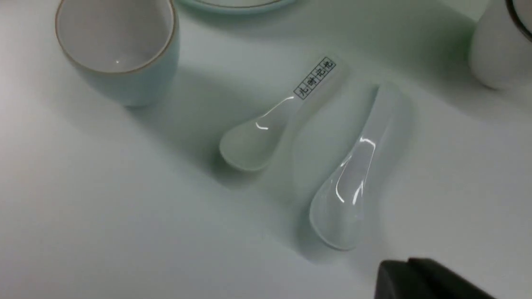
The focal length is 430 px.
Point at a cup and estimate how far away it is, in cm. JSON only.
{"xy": [118, 35], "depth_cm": 32.8}
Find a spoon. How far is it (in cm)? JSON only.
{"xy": [249, 142], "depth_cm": 31.9}
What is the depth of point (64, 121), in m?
0.325
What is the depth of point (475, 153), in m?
0.335
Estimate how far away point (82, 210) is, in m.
0.308
